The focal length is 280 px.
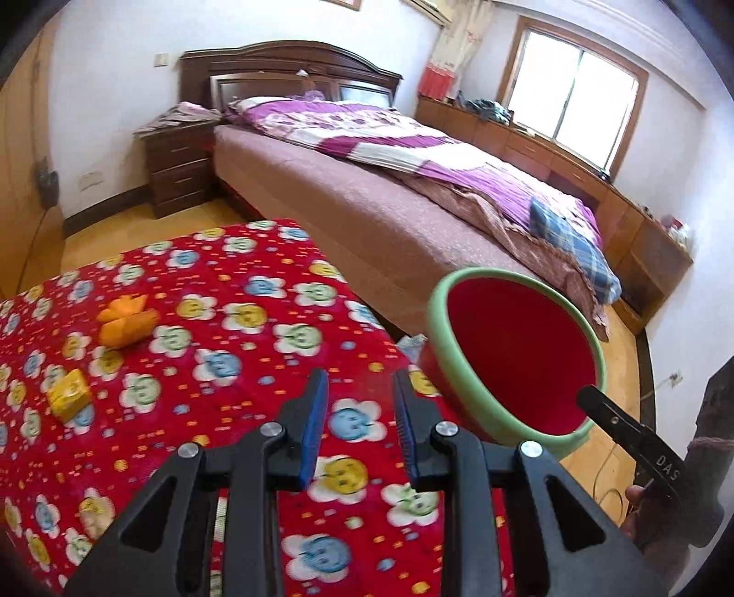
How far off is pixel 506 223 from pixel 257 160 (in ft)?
3.15

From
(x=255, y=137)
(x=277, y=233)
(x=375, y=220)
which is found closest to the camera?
(x=277, y=233)

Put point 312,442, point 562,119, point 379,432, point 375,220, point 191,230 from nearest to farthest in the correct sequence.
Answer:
point 312,442
point 379,432
point 375,220
point 191,230
point 562,119

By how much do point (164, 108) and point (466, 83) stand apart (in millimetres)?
3103

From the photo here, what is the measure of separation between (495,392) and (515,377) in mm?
56

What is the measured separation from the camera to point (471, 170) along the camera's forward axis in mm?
1133

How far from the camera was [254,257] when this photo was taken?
0.989 ft

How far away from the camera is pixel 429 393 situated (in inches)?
8.47

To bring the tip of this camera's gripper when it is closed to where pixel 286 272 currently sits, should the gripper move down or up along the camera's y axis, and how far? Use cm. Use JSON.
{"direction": "up", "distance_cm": 6.9}

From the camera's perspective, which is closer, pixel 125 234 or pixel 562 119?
pixel 125 234

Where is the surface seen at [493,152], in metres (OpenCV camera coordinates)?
(1.339, -1.560, 2.390)

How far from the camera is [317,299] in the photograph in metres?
0.27

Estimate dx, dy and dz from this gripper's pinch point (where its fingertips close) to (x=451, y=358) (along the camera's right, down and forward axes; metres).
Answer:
(0.072, 0.010, 0.088)

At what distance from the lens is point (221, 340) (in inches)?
8.50

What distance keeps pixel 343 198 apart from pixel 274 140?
643 millimetres

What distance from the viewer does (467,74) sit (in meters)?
2.33

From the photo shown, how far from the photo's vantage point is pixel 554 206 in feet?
3.72

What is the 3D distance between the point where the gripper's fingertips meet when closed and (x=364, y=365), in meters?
0.09

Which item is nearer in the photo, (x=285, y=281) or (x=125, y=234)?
(x=285, y=281)

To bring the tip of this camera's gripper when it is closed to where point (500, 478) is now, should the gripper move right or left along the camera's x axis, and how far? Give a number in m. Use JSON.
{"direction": "right", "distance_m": 0.039}

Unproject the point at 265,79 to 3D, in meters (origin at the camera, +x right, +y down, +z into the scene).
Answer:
(-0.654, -1.493, 1.348)

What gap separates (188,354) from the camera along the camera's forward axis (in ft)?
0.65

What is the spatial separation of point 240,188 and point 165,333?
1211 millimetres

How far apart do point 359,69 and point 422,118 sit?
1149 millimetres

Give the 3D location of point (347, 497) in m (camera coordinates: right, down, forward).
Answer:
(-0.010, 0.123, 0.149)

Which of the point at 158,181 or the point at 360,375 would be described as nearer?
the point at 360,375

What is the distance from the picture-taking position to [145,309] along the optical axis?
0.707 ft
